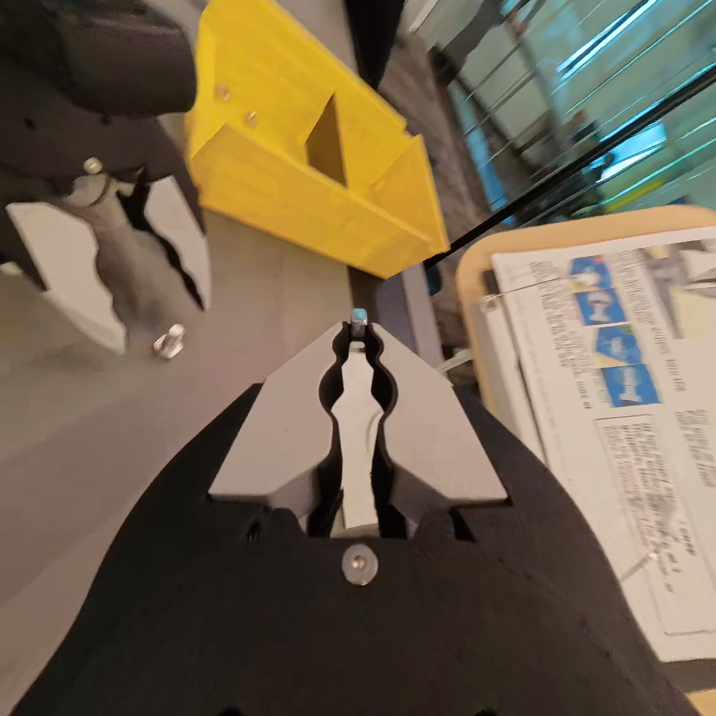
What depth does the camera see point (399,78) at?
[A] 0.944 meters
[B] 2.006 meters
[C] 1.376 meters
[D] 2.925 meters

D

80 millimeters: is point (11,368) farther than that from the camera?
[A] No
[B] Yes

B

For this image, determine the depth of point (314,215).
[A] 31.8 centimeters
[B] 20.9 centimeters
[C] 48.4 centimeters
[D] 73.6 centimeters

A

